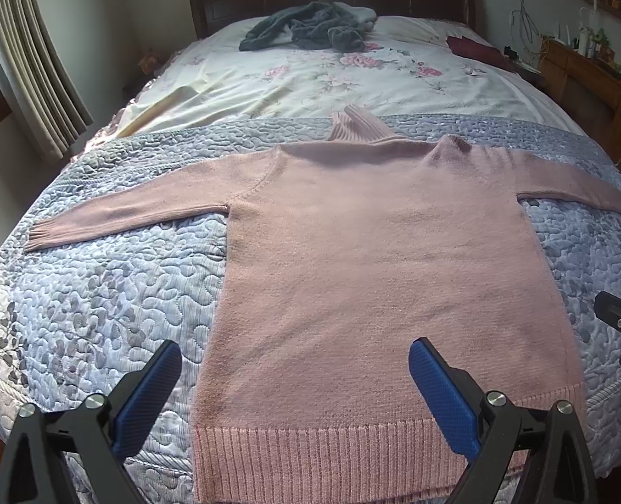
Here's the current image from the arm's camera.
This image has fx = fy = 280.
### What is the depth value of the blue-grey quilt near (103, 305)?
29.3 centimetres

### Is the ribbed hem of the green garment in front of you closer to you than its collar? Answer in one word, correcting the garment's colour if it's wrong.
Pink

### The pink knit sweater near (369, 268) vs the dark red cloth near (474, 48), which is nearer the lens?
The pink knit sweater

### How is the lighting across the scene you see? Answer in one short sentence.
The light is uneven, with a bright patch on the bed and darker corners of the room.

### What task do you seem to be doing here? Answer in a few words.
Folding clothing on a bed

